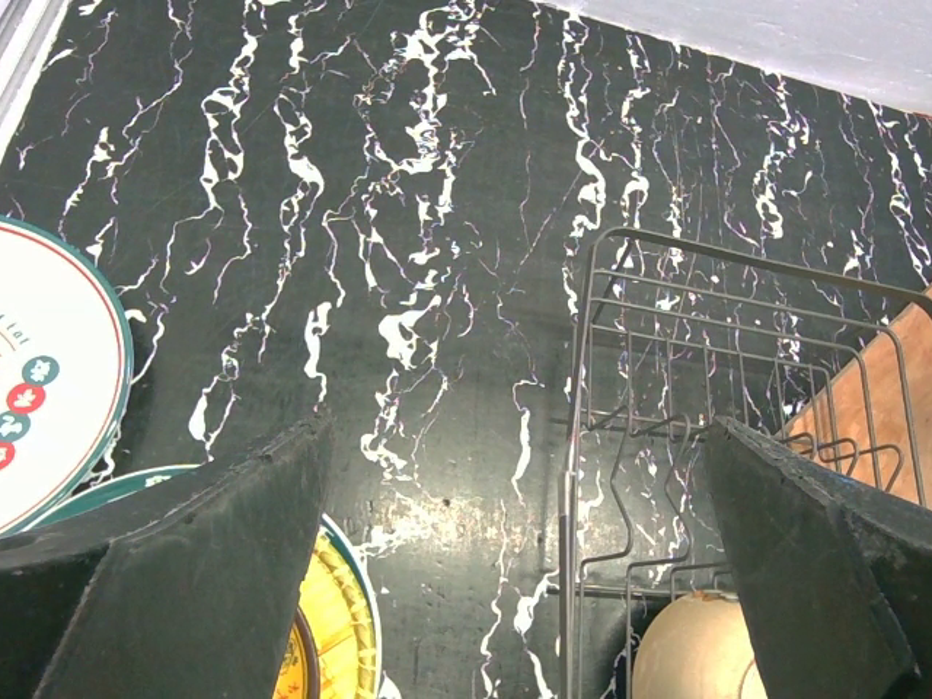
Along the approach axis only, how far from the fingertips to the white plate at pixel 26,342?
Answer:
Only counting the approach direction, the white plate at pixel 26,342 is forward of the fingertip plane by 0.147 m.
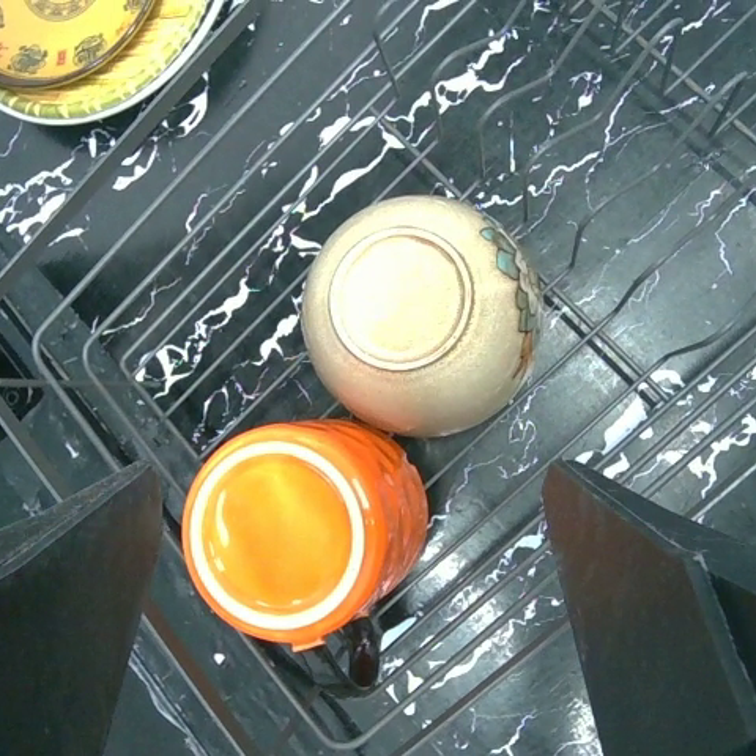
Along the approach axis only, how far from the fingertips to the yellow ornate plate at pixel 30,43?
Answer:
Only counting the approach direction, the yellow ornate plate at pixel 30,43 is forward of the fingertip plane by 0.333 m.
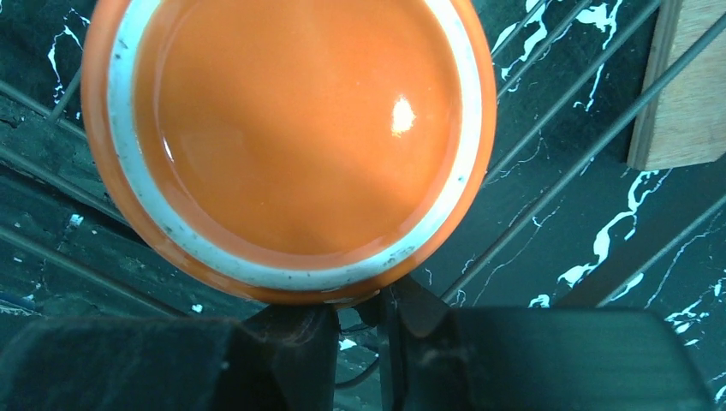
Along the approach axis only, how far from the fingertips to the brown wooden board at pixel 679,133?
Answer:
Only counting the approach direction, the brown wooden board at pixel 679,133 is forward of the fingertip plane by 0.081 m.
